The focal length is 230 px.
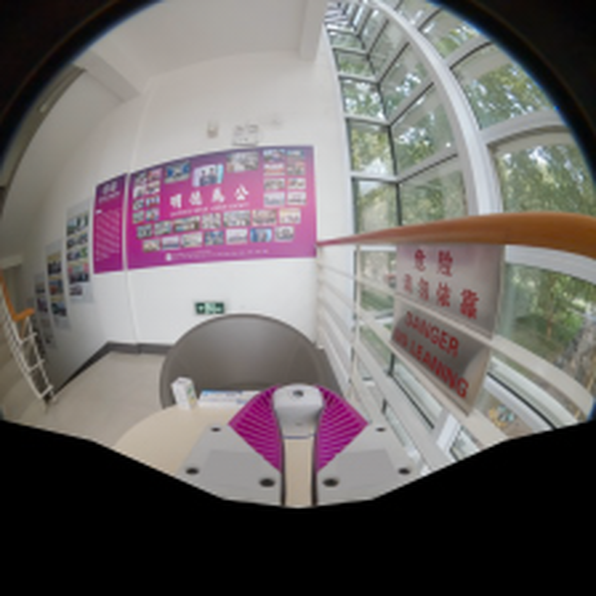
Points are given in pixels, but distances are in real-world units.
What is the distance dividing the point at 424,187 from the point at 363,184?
28.14 inches

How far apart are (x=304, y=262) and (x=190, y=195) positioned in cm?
141.7

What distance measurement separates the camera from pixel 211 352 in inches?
43.56

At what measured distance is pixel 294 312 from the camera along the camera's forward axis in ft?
7.999

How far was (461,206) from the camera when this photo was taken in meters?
1.326

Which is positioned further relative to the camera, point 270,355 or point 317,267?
point 317,267

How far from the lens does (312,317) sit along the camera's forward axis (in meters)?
2.460

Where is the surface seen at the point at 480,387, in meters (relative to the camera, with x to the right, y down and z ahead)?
(0.311, 0.154, 0.280)

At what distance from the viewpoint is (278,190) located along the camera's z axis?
2.148 m

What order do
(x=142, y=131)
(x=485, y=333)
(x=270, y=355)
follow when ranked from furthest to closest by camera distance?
(x=142, y=131) > (x=270, y=355) > (x=485, y=333)

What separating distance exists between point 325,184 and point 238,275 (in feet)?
4.243

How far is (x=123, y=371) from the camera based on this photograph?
78.56 inches

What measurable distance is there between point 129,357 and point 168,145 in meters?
2.667

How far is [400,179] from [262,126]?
1.592 meters

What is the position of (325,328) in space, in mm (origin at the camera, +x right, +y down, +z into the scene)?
(236, 269, 1980)

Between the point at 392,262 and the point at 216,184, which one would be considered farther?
the point at 392,262

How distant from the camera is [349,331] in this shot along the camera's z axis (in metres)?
1.265

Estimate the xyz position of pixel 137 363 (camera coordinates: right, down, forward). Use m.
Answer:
(-1.949, 0.797, 2.224)

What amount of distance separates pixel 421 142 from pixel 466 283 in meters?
2.171

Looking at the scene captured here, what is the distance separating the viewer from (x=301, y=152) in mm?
2070

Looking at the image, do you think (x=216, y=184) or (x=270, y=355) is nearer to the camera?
(x=270, y=355)

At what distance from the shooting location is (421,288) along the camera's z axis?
49.7 centimetres

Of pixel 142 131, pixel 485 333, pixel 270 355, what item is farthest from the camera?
pixel 142 131
